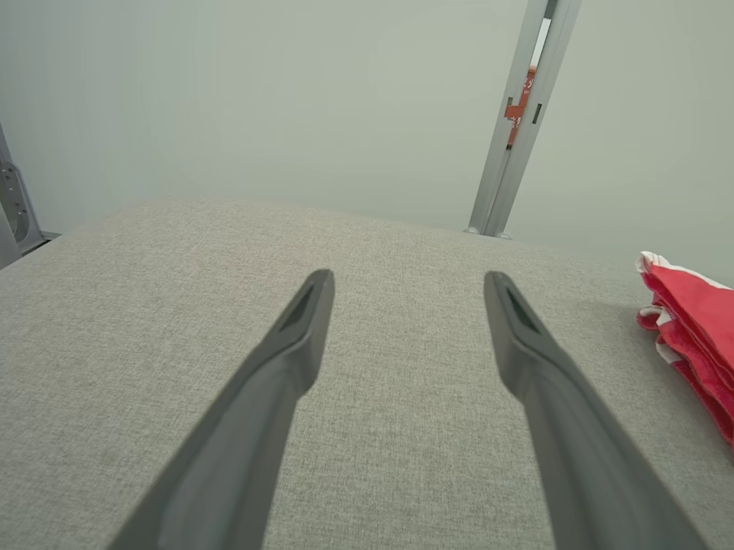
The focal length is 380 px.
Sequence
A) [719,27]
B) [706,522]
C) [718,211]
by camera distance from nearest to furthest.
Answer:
[706,522] → [719,27] → [718,211]

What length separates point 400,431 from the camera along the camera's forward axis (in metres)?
0.215

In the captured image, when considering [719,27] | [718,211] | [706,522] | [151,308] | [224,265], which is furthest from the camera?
[718,211]

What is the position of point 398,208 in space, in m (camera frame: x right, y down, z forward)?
(0.071, -0.142, 0.778)

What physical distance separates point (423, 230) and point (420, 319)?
0.576ft

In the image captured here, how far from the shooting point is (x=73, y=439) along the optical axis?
0.663 ft

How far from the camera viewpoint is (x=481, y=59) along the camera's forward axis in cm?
61.0

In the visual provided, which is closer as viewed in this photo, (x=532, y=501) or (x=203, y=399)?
(x=532, y=501)

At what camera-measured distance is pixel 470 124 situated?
0.670 meters

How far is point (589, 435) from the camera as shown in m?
0.059

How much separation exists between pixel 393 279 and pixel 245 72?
55.7 centimetres

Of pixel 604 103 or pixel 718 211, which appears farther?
pixel 718 211

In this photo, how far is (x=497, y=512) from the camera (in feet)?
0.604

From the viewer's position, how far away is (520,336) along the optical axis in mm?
78

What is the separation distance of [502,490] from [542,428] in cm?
15.5

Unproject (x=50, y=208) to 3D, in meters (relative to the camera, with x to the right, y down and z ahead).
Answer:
(-0.726, -0.154, 0.881)

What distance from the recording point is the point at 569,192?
0.709 m

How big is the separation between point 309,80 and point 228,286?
0.505 metres

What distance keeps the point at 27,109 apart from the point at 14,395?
32.68 inches

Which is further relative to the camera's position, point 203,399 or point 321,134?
point 321,134

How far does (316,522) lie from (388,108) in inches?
25.79

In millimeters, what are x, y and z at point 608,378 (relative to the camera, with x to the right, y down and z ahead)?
(175, 75, 256)

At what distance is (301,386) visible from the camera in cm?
8.2
